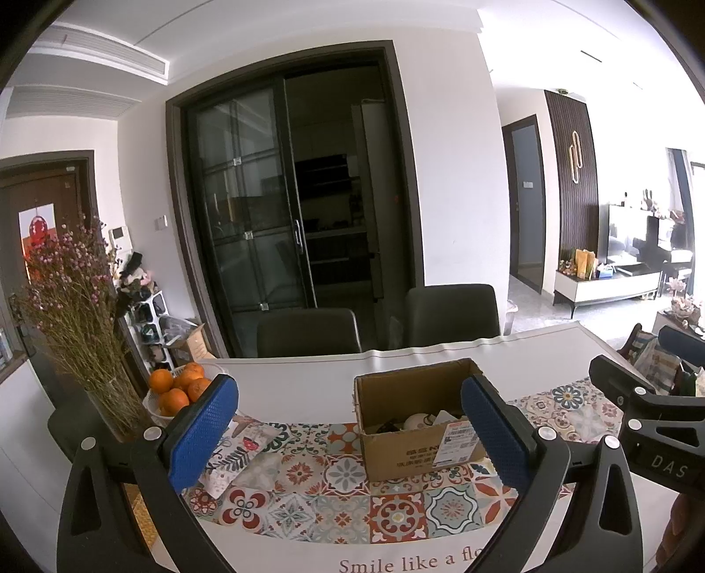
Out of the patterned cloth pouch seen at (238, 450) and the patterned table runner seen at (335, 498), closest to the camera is the patterned table runner.
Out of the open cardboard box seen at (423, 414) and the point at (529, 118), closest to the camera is the open cardboard box seen at (423, 414).
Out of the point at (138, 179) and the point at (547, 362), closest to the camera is the point at (547, 362).
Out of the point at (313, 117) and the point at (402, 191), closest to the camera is the point at (402, 191).
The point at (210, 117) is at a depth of 4.5 ft.
